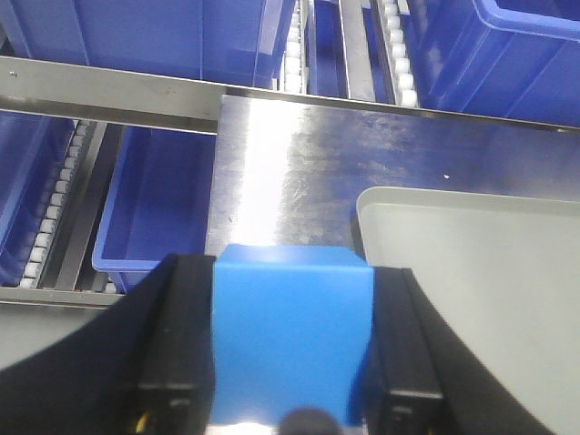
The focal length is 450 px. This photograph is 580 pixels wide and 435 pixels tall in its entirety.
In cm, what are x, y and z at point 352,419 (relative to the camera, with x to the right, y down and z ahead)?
(1.4, 4.5, 10.2)

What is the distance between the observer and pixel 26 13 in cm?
47.4

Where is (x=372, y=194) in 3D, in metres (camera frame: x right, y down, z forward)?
(0.083, -0.023, 0.449)

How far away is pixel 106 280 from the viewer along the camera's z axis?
100.5cm

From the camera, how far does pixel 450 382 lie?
0.079 m

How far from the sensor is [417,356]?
0.086 meters

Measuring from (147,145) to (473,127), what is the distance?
0.833 m

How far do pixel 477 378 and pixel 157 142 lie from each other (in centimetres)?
120.1

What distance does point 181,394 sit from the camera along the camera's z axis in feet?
0.256

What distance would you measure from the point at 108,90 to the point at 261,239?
316 millimetres

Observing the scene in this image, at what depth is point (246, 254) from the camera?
0.333ft

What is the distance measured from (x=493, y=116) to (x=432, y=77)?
95 millimetres

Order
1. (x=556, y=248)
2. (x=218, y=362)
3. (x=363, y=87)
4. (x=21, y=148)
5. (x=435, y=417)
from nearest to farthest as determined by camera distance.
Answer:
(x=435, y=417) → (x=218, y=362) → (x=556, y=248) → (x=363, y=87) → (x=21, y=148)

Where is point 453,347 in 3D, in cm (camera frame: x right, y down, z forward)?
(3.2, 2.5, 8.9)

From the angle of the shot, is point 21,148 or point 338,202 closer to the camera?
point 338,202

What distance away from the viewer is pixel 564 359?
1.201 ft

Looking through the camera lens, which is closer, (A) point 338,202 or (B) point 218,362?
(B) point 218,362

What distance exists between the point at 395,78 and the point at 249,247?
1.971ft

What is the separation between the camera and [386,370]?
0.272ft

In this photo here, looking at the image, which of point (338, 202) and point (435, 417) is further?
point (338, 202)

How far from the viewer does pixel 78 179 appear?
1.129 metres

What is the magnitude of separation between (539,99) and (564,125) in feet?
0.254

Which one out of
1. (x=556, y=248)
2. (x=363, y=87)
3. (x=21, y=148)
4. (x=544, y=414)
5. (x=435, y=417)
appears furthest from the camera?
(x=21, y=148)
